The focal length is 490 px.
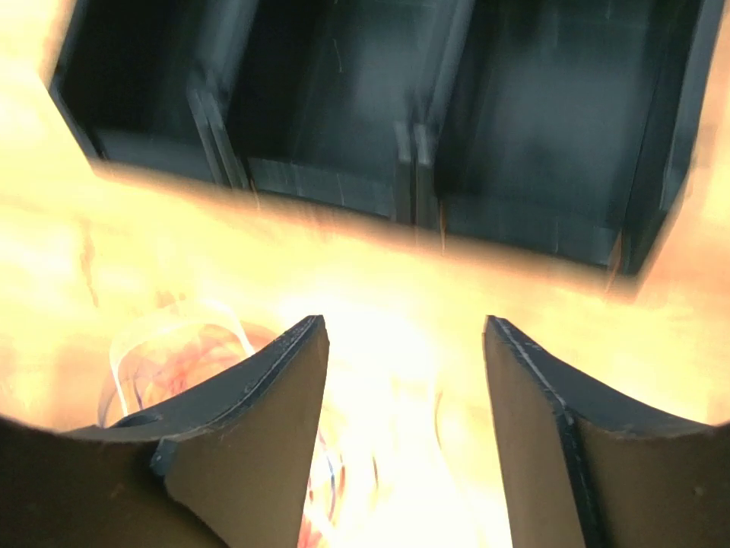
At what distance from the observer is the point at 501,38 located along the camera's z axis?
0.294 m

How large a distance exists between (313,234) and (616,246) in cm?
18.6

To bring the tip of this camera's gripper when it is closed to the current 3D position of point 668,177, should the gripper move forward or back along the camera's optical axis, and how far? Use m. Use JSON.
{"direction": "forward", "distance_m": 0.045}

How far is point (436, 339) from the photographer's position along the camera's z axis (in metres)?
0.297

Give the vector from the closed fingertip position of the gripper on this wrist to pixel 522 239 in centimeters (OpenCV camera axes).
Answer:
(7.0, -3.5, 10.1)

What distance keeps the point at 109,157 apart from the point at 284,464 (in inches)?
12.42

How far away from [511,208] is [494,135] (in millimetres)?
67

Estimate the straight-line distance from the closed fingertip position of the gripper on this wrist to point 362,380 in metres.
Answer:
0.170

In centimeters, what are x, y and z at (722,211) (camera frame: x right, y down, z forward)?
(19.5, -3.4, 24.9)

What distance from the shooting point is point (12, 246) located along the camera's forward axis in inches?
16.38

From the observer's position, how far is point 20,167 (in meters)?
0.420

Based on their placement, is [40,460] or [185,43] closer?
[40,460]

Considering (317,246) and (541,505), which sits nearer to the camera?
(541,505)

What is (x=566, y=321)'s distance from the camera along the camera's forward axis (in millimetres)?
272

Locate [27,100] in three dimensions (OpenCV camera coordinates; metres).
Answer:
(-0.275, -0.142, 0.423)

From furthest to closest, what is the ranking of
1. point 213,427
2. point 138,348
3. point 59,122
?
point 59,122
point 138,348
point 213,427

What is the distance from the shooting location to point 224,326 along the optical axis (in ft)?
1.135

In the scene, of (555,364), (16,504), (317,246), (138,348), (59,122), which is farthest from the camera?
(59,122)

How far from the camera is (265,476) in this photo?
88 millimetres

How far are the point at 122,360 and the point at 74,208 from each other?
126 mm

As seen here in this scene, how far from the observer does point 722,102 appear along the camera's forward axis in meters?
0.253

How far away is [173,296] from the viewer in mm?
362

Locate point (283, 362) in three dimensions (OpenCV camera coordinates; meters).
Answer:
(-0.017, 0.019, 0.105)

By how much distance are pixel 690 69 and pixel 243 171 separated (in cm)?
23.7

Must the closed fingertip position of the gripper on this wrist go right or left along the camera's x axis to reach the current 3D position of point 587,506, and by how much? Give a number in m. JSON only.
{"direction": "right", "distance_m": 0.017}

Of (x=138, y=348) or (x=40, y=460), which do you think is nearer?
(x=40, y=460)

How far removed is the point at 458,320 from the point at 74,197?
12.33 inches
